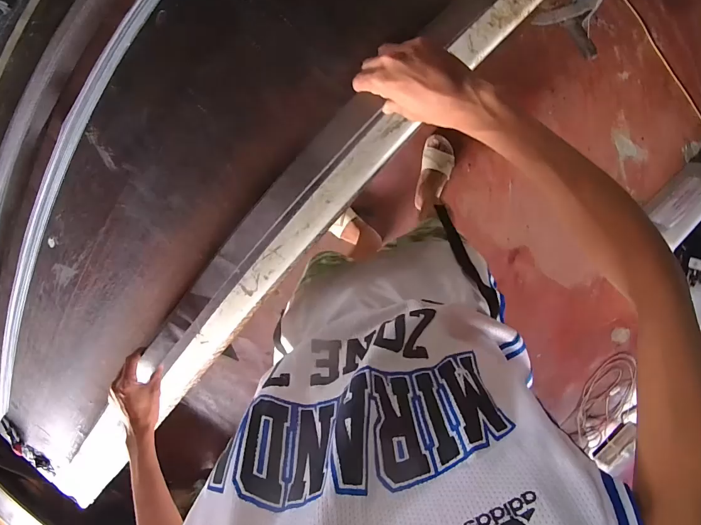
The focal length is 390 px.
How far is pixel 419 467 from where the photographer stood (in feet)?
0.780

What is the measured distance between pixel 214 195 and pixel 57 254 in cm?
33.5

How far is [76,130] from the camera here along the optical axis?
0.448 m

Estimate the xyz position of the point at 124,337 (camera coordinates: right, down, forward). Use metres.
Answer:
(-0.385, 0.125, 0.573)

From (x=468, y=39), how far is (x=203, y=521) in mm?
574

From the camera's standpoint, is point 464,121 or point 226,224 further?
point 226,224

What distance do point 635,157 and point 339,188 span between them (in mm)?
1394

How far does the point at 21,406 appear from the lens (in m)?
0.673

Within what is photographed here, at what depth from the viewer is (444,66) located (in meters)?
0.302

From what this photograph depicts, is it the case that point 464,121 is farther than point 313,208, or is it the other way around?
point 313,208

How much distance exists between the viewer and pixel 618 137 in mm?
1187

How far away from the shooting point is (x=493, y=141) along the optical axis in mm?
306

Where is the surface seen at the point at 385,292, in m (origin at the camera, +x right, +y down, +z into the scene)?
(0.042, 0.035, 0.457)

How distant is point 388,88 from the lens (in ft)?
1.059

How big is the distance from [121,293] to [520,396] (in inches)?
22.92

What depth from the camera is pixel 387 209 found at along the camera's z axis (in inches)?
53.34

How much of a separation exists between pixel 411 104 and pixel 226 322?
411mm

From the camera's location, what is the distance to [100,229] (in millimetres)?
523

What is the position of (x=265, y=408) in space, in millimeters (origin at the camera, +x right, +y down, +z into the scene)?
(-72, 126, 312)

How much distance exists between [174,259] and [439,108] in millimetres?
427
